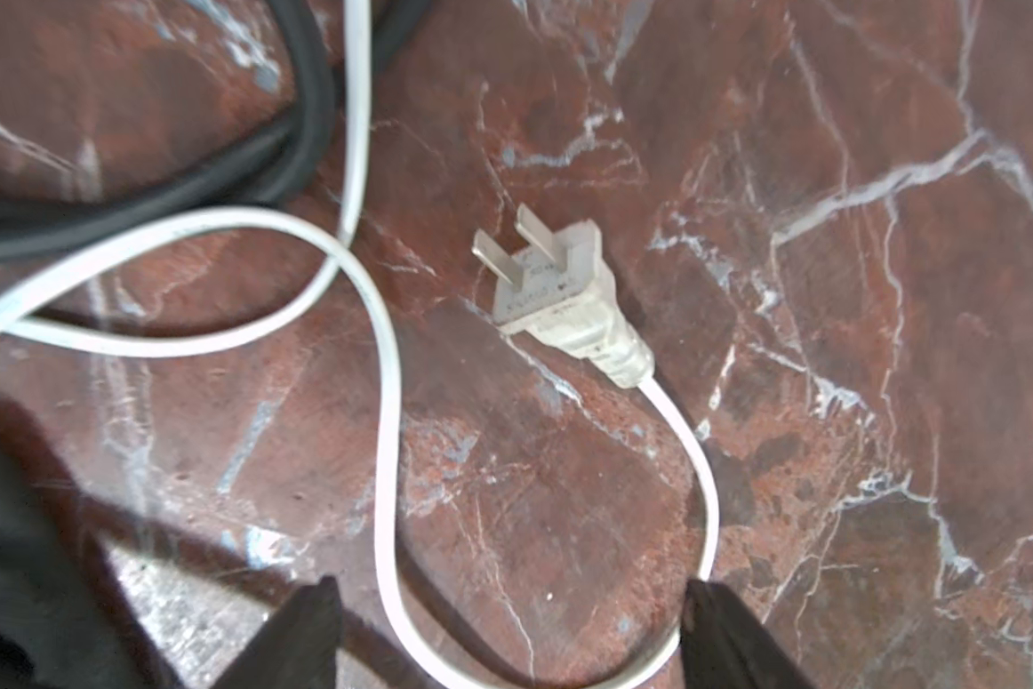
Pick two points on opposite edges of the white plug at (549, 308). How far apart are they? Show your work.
Real span ≈ 2.9 cm
Endpoints: (500, 329), (614, 281)
Span in the image = √((614 − 500)² + (329 − 281)²) = 124 px
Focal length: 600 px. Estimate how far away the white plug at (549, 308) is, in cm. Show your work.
Distance = focal length × real span / span in the image = 600 × 2.9 / 124 = 14.0 cm
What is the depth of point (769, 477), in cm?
18.4
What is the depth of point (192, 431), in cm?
13.3
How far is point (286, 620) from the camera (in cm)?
8.2
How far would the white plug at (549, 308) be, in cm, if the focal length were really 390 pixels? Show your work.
Distance = focal length × real span / span in the image = 390 × 2.9 / 124 = 9.1 cm
